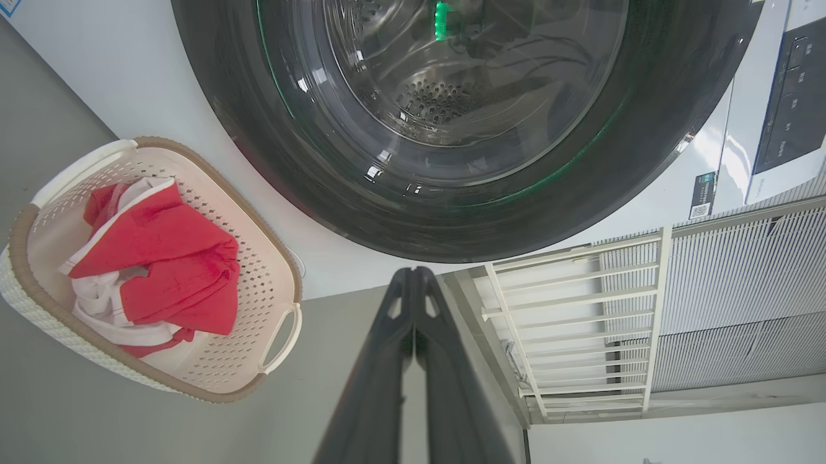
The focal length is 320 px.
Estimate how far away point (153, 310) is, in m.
0.351
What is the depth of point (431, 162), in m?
0.408
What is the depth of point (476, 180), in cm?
38.7
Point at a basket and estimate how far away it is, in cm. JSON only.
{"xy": [213, 368], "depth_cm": 43.8}
